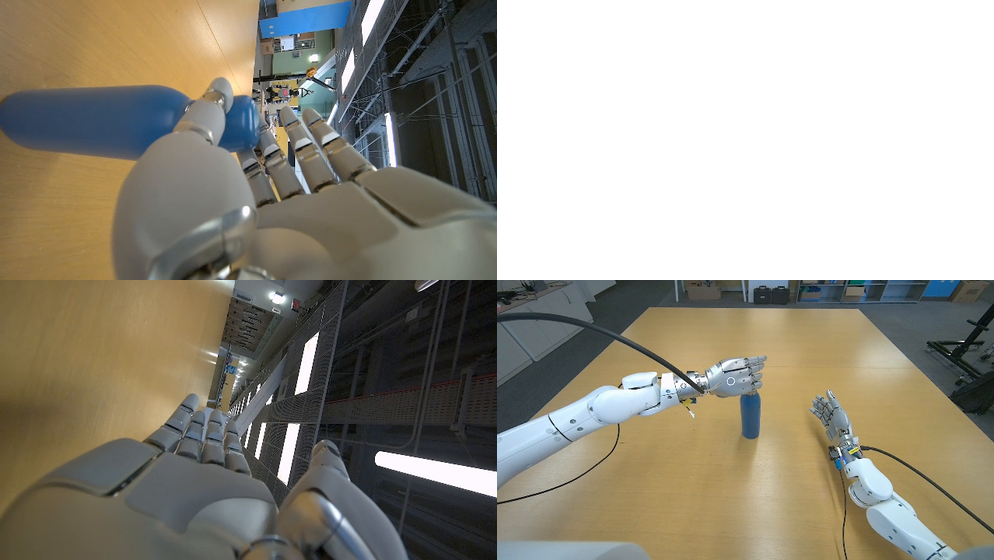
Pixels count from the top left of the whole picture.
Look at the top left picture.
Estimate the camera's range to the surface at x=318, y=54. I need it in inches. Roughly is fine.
206in
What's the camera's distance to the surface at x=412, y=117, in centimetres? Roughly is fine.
355cm
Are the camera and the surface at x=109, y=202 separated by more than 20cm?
yes
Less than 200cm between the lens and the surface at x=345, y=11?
no
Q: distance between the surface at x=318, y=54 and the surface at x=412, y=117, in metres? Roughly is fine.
2.93m
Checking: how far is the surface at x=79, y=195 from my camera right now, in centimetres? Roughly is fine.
25cm
